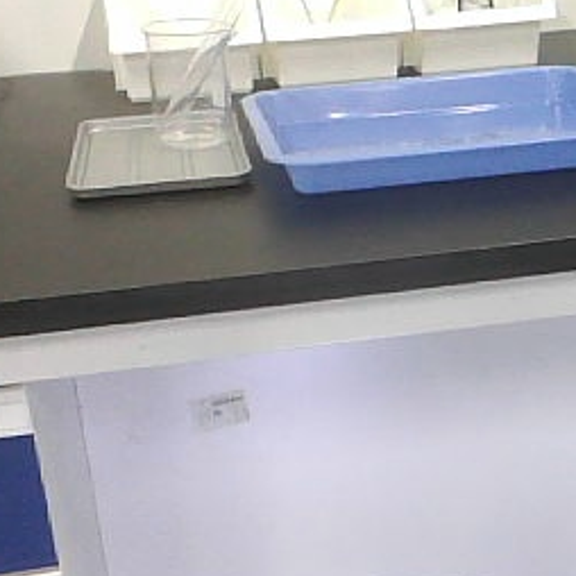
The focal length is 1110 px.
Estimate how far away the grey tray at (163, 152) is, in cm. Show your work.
Physical size ~ 14.4 cm
Edge pixels: (71, 159), (243, 147)
Apparent size = sqrt((243 - 71)**2 + (159 - 147)**2) = 172 px
Distance from the camera = focal length * physical size / apparent size = 1110 * 14.4 / 172 = 92.9 cm
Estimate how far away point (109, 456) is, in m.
1.146
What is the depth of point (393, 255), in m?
0.724
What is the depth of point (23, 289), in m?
0.701
